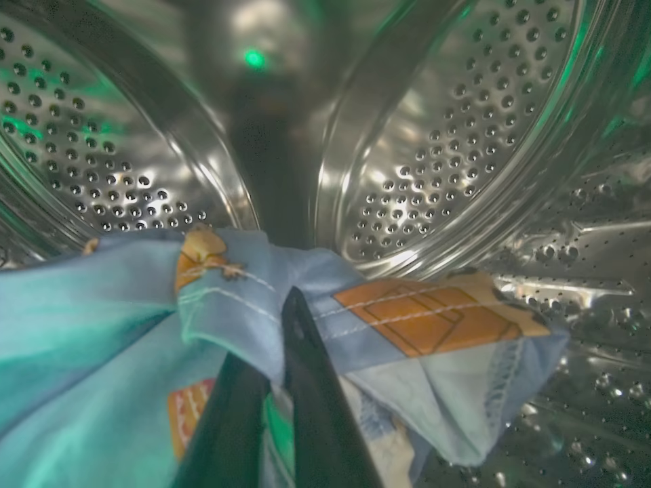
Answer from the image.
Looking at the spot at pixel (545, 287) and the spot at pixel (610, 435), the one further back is the spot at pixel (545, 287).
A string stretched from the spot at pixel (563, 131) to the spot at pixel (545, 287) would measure 11.9 cm.
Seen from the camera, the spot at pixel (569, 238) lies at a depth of 25.8 cm.
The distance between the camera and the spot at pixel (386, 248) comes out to 32.8 cm.
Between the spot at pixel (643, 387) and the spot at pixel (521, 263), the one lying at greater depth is the spot at pixel (521, 263).
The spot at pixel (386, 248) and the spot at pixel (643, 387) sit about 19.2 cm from each other.
